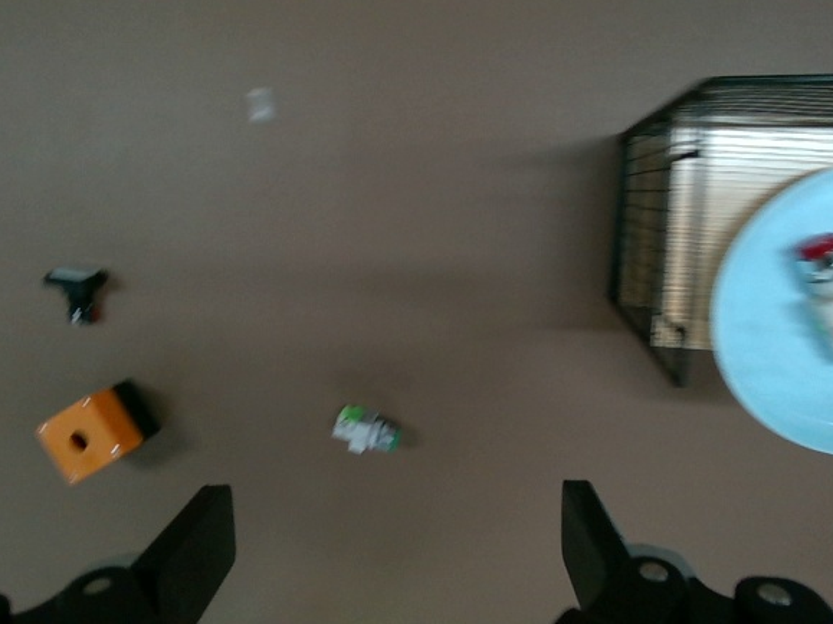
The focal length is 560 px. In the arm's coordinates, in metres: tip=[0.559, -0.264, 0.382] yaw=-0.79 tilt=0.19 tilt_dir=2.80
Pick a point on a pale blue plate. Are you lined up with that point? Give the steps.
Pale blue plate: pixel (829, 407)
Where the gripper would land: (492, 280)
Error right in the picture: about 0.230 m
Error up in the picture: about -0.056 m
Picture right, in the arm's axes = (cos(yaw), sin(yaw)) = (cos(-0.79), sin(-0.79)) = (0.704, -0.710)
Picture up, in the arm's axes = (-sin(yaw), cos(yaw)) = (0.710, 0.704)
Move = error right * picture right + error up * picture up = 0.230 * (0.704, -0.710) + (-0.056) * (0.710, 0.704) = (0.122, -0.203) m
Goal = tip + move = (0.559, -0.264) + (0.122, -0.203) = (0.681, -0.467) m
Length of the move = sqrt(0.122^2 + (-0.203)^2) = 0.237 m
Lined up (within 0.02 m)? 0.237 >= 0.02, so no
